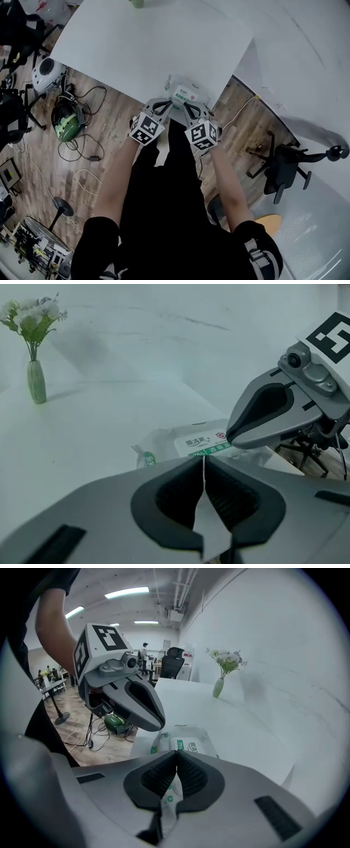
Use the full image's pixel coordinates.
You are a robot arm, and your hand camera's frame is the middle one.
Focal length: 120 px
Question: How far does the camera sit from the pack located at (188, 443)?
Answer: 18.6 centimetres

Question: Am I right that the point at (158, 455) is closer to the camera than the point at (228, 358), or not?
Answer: yes

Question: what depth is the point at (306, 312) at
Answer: 55.3 centimetres

